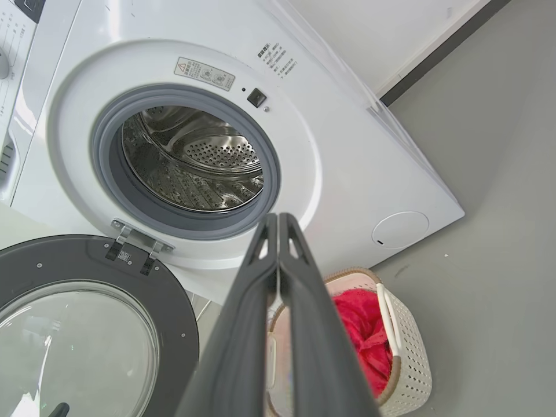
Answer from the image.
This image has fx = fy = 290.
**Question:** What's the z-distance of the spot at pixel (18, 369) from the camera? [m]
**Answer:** 0.423 meters

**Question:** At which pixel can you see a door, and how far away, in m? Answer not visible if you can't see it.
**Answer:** (50, 324), 0.462 meters

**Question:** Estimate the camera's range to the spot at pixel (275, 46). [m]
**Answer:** 0.357 meters

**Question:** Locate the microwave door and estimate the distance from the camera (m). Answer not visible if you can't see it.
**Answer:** not visible

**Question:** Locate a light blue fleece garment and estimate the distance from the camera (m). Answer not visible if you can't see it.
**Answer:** not visible

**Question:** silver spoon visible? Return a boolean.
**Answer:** false

